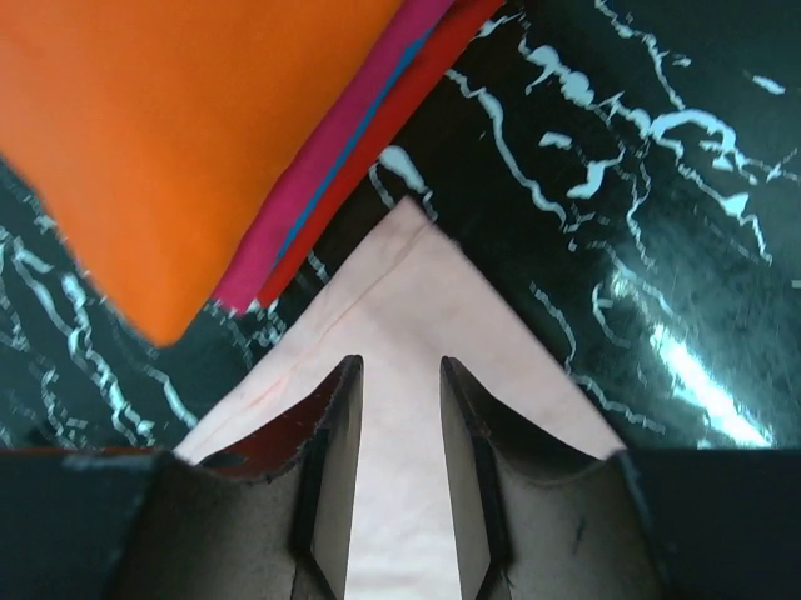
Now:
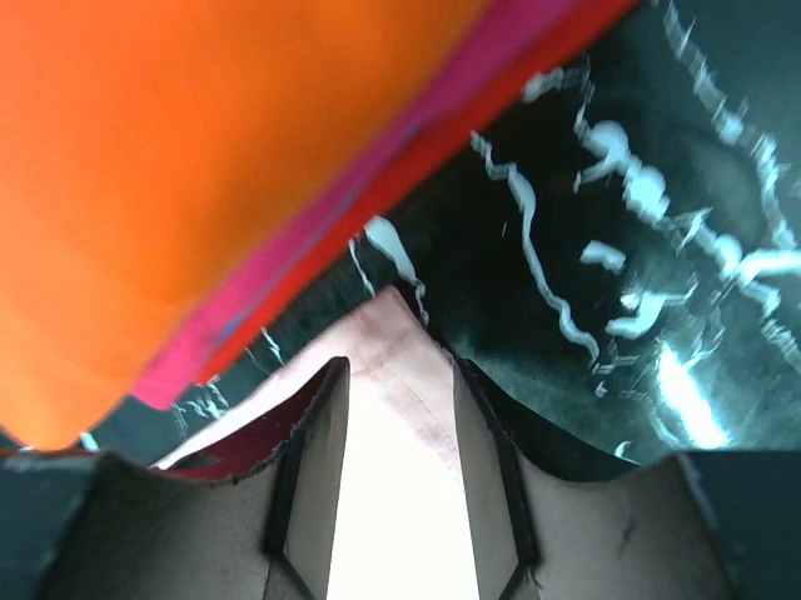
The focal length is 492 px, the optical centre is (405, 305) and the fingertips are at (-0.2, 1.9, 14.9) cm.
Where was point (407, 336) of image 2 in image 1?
[420, 231]
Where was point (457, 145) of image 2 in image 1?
[439, 72]
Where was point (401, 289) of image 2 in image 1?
[414, 196]
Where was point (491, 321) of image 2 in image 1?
[483, 210]
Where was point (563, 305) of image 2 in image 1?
[534, 184]
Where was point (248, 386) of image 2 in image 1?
[299, 309]
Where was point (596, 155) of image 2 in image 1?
[538, 65]
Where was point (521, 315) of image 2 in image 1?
[504, 199]
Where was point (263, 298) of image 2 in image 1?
[306, 219]
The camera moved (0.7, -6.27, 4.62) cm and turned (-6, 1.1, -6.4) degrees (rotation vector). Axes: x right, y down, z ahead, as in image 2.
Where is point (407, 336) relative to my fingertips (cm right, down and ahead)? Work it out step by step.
Same point in image 1: (420, 231)
Lens distortion: small
Corrected for the turn = (420, 231) rotated by (6, -1.1, 6.4) degrees = (422, 179)
Shift in y = 179 - 336 = -157 px
Pixels from centre = 179 - 305 = -126 px
Depth = (focal length × move down - pixels from centre × move ahead) / shift = (492 × (-6.27) - (-126) × 4.62) / (-157) = (-3084.84 - (-582.12)) / (-157) = -2502.72 / (-157) = 15.9 cm
Right of the camera = (x - centre x) × depth / focal length = (407 - 405) × 15.9 / 492 = 0.1 cm
Down from the camera = (y - centre y) × depth / focal length = (336 - 305) × 15.9 / 492 = 1.0 cm
Offset = (right, down, depth) - fingertips = (0.1, 1.0, 15.9) - (-0.2, 1.9, 14.9) = (0.3, -0.9, 1.0) cm
Is that point where the fingertips would close? maybe
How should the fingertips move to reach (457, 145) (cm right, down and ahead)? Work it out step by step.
Same point in image 1: (439, 72)
Lens distortion: small
Corrected for the turn = (439, 72) rotated by (6, -1.1, 6.4) degrees = (461, 11)
Shift in y = 11 - 145 = -134 px
Pixels from centre = 11 - 305 = -294 px
Depth = (focal length × move down - pixels from centre × move ahead) / shift = (492 × (-6.27) - (-294) × 4.62) / (-134) = (-3084.84 - (-1358.28)) / (-134) = -1726.56 / (-134) = 12.9 cm
Right of the camera = (x - centre x) × depth / focal length = (457 - 405) × 12.9 / 492 = 1.4 cm
Down from the camera = (y - centre y) × depth / focal length = (145 - 305) × 12.9 / 492 = -4.2 cm
Offset = (right, down, depth) - fingertips = (1.4, -4.2, 12.9) - (-0.2, 1.9, 14.9) = (1.6, -6.1, -2.0) cm
Is that point where the fingertips would close? no
